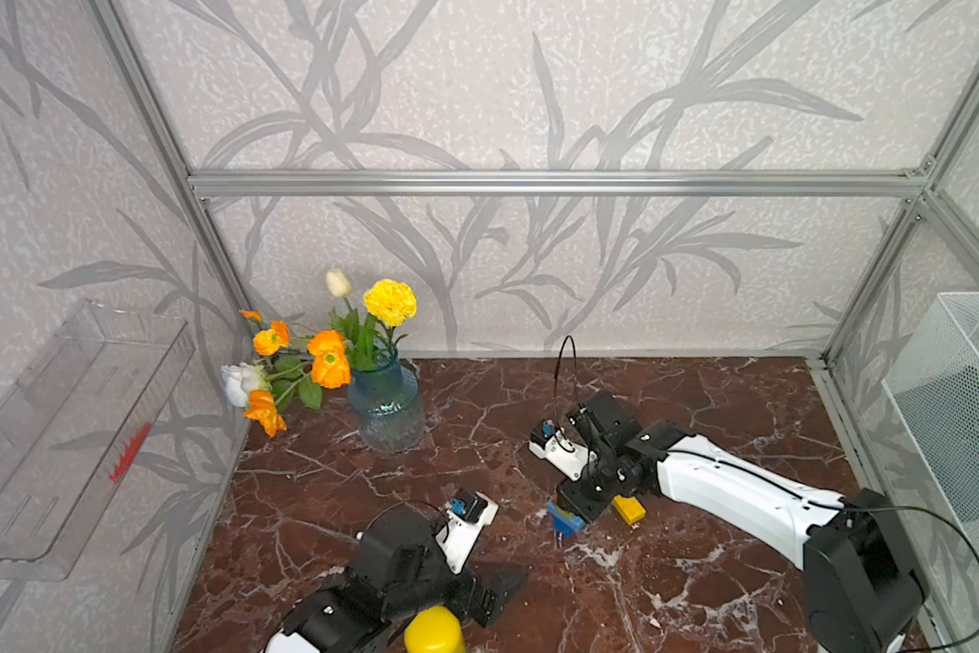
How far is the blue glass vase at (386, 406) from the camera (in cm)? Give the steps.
Actual span ≈ 11.1 cm
Edge pixels: (354, 415), (419, 397)
Apparent span = √((419 − 354)² + (415 − 397)²) = 67 px
Focal length ≈ 590 px
Depth = focal length × actual span / apparent span = 590 × 11.1 / 67 = 97.7 cm
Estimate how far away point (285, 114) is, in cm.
89.3
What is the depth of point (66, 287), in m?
0.741
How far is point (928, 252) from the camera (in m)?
0.997
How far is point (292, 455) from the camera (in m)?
1.078
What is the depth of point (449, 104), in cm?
89.1
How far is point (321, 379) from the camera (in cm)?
72.6
